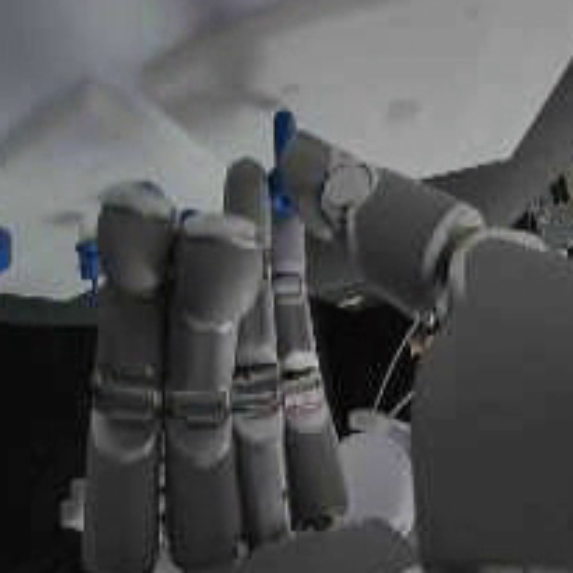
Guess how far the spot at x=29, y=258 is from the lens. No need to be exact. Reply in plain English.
Around 22 cm.

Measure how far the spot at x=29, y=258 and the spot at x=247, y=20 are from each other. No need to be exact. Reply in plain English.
Just about 20 cm.

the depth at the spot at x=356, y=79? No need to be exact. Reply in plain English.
Depth: 12 cm.

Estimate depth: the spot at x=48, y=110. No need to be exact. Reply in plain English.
Roughly 11 cm from the viewpoint.

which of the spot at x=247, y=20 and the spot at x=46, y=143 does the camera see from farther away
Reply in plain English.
The farther one is the spot at x=46, y=143.

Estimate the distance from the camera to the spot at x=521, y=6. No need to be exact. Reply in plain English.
10 cm from the camera.

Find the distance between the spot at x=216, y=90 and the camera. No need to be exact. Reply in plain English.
Roughly 12 cm.

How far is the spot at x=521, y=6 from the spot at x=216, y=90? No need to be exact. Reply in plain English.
I get 10 cm.

